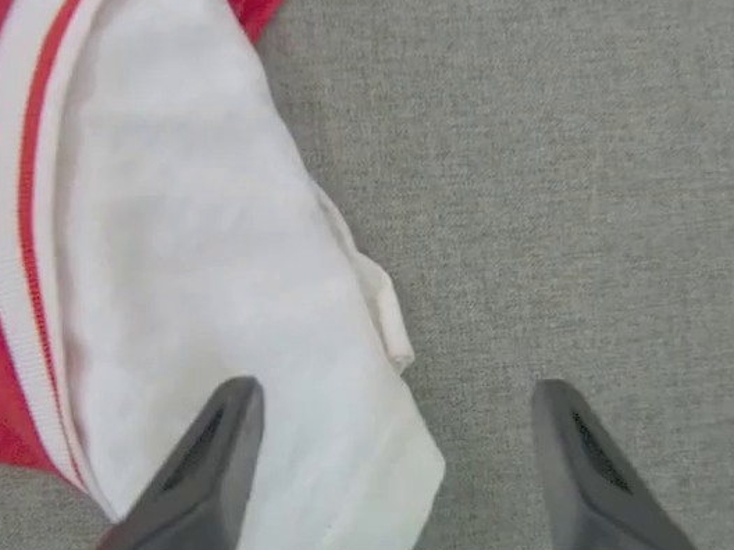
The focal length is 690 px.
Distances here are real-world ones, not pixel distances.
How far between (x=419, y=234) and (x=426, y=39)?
5.4 centimetres

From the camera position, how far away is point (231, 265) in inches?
5.83

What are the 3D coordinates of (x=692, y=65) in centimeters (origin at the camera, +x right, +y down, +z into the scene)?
(8.9, -5.7, 19.0)

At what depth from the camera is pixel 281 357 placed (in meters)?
0.14

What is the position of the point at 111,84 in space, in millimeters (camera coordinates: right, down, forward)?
(-53, -40, 153)

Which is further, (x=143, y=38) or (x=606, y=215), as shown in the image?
(x=606, y=215)

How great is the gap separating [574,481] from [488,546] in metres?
0.09

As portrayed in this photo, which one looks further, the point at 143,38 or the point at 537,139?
the point at 537,139

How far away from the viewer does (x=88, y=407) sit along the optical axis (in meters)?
0.14

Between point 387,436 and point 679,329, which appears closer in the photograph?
point 387,436

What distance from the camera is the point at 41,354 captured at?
139 millimetres

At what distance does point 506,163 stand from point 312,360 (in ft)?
0.26

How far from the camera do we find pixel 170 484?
0.09m

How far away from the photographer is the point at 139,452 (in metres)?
0.14

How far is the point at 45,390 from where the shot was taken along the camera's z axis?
0.14 meters

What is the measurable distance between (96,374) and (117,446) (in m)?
0.01

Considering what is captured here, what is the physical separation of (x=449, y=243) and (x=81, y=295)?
3.44 inches

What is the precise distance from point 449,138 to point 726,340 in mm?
89

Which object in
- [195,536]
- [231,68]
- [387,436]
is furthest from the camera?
[231,68]

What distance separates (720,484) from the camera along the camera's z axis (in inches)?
6.39

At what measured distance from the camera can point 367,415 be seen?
0.453ft

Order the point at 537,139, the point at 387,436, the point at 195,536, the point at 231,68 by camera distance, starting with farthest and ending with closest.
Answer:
1. the point at 537,139
2. the point at 231,68
3. the point at 387,436
4. the point at 195,536

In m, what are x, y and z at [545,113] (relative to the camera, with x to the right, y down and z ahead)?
(0.048, -0.043, 0.186)
